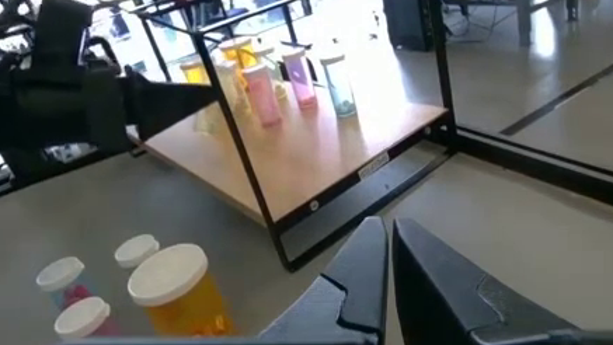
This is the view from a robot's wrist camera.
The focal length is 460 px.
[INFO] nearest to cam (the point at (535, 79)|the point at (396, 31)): point at (535, 79)
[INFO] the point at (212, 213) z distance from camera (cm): 45.9
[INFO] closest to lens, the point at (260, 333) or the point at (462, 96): point at (260, 333)
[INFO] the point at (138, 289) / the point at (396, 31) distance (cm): 342.4
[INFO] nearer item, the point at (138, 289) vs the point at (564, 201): point at (138, 289)
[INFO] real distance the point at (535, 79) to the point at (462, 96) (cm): 42.0
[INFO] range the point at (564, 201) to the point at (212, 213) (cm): 31.5
